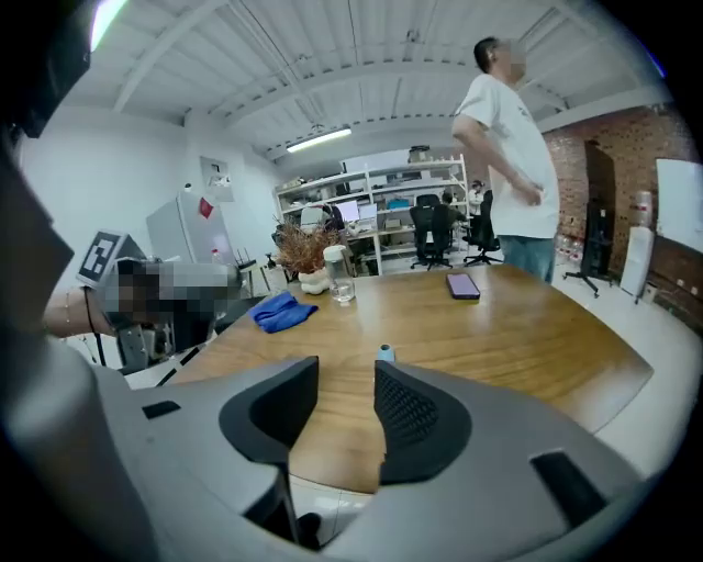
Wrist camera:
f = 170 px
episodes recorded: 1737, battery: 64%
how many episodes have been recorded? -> 1737 episodes
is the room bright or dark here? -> bright, evenly lit
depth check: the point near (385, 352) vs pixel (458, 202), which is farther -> I think pixel (458, 202).
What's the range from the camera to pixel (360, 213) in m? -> The depth is 2.6 m.
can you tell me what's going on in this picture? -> a fisheye view past a gripper's two black-tipped jaws shows a wooden table with a few items on it, a person in a white t-shirt standing behind it, and shelves and office chairs in the background.
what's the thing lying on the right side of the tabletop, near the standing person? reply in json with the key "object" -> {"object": "phone"}
